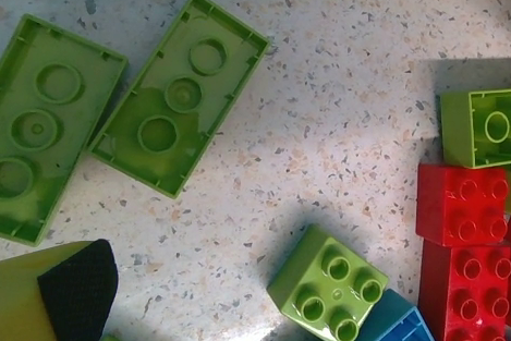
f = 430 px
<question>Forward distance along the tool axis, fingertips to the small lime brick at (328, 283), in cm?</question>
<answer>Roughly 4.0 centimetres</answer>
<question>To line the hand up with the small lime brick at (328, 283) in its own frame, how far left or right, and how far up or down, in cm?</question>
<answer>0.4 centimetres to the right and 5.3 centimetres down</answer>
